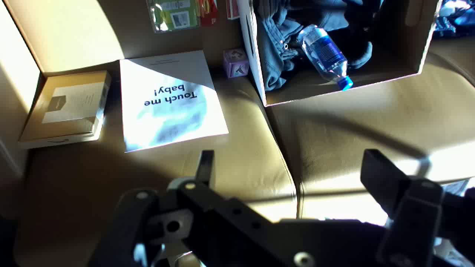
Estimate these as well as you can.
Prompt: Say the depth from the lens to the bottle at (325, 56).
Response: 64.7 centimeters

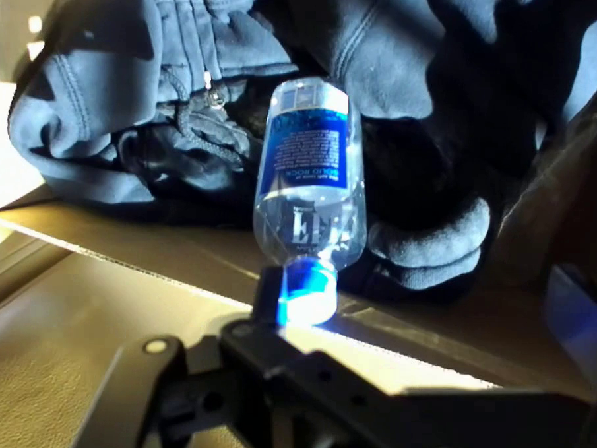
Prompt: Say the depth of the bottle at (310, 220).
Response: 26.5 centimeters

